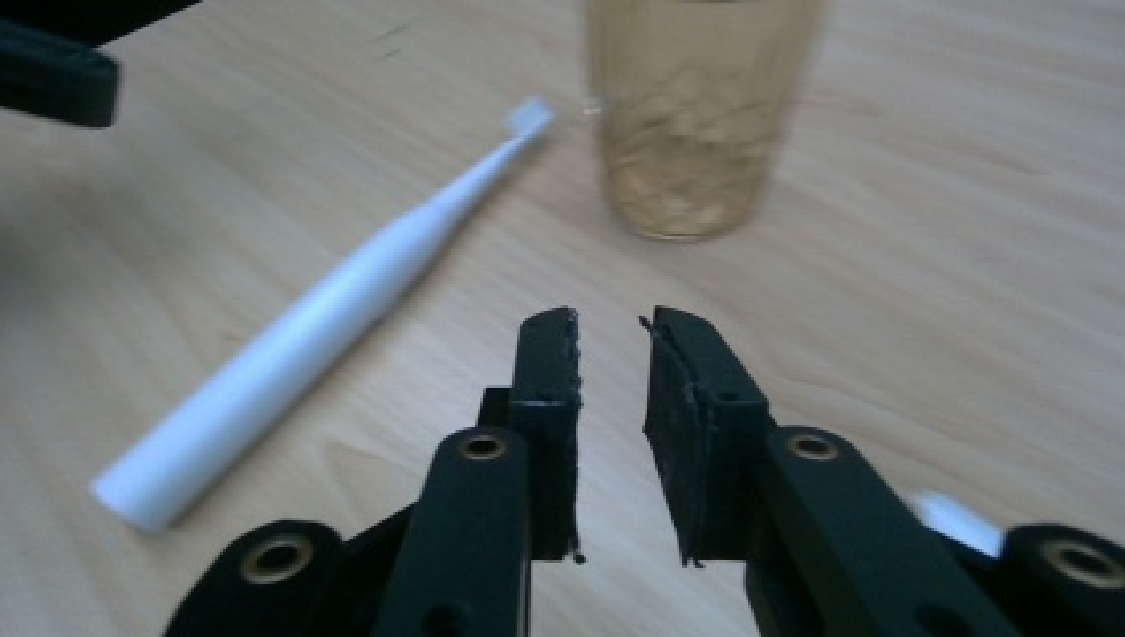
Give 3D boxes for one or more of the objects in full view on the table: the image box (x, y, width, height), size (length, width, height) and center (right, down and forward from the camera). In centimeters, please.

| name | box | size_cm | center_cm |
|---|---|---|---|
| white plastic object | [90, 98, 462, 433] | [24.1, 3.0, 2.1] | [-6.9, -2.5, 23.2] |

